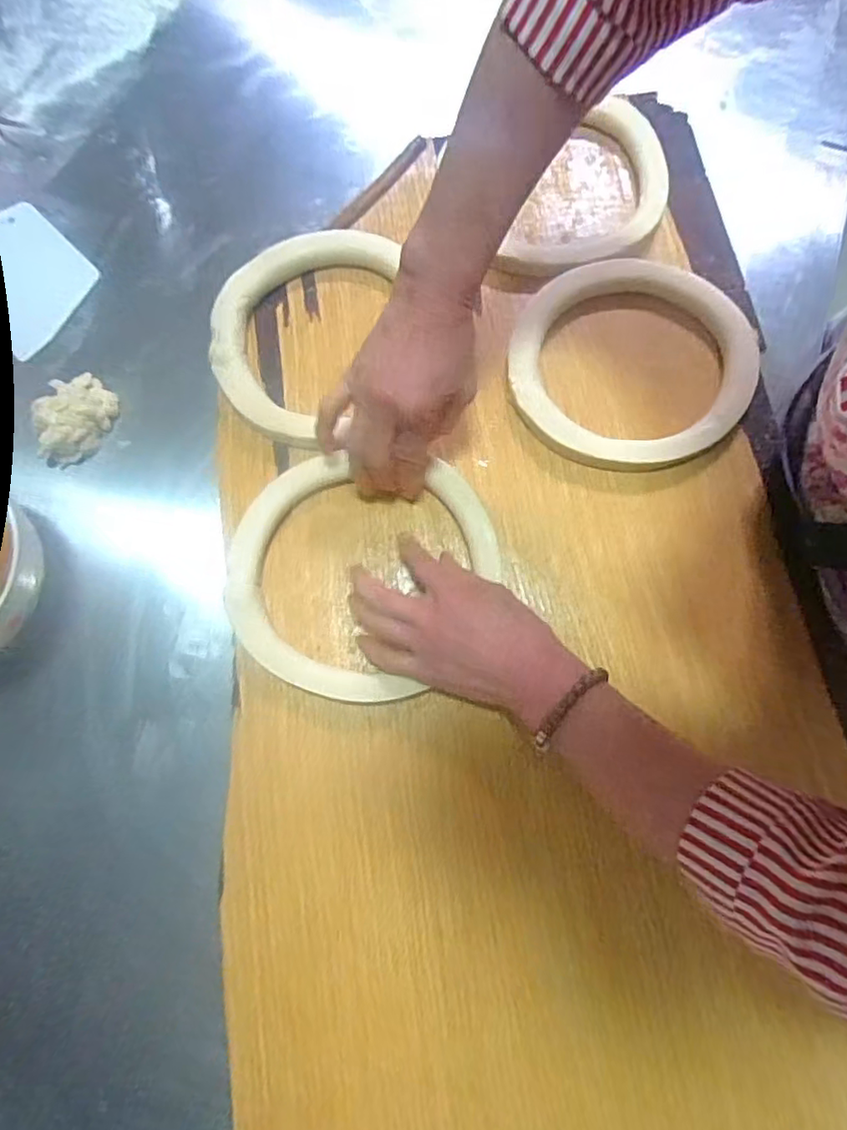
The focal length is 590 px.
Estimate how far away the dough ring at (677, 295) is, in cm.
47.3
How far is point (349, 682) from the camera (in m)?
0.430
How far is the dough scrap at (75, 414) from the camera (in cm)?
46.5
